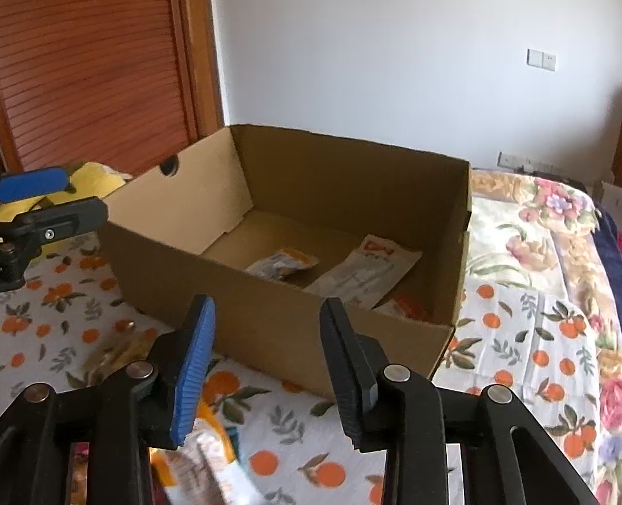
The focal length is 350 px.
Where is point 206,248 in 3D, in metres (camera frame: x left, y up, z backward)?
(0.129, 0.004, -0.423)

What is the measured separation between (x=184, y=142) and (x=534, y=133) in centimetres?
180.9

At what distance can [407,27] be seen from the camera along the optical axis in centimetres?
154.0

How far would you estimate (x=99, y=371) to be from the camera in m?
0.274

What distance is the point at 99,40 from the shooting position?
700 mm

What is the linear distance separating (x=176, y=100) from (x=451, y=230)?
107.9cm

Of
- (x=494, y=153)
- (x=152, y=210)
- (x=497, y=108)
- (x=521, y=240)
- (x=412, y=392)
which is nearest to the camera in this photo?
(x=412, y=392)

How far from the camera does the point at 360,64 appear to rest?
5.791ft

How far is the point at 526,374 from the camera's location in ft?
0.895

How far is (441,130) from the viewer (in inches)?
71.91

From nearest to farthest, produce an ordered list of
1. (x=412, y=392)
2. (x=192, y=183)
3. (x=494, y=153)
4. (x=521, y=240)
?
(x=412, y=392), (x=192, y=183), (x=521, y=240), (x=494, y=153)

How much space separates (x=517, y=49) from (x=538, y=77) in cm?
19.0

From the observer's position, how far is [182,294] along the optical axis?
0.861 feet

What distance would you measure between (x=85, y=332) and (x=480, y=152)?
6.692 feet

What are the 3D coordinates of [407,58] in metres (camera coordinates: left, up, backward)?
(-0.554, 1.028, -1.650)

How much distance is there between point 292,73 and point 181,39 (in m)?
1.077

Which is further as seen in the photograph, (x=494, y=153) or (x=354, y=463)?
(x=494, y=153)

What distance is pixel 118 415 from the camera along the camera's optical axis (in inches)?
2.43

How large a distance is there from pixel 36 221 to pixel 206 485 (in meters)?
0.186

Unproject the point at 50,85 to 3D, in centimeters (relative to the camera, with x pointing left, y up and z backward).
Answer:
(63.4, 40.0, -61.3)

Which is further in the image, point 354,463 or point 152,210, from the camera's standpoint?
point 152,210

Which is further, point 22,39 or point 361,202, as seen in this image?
point 22,39

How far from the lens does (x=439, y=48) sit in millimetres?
1547
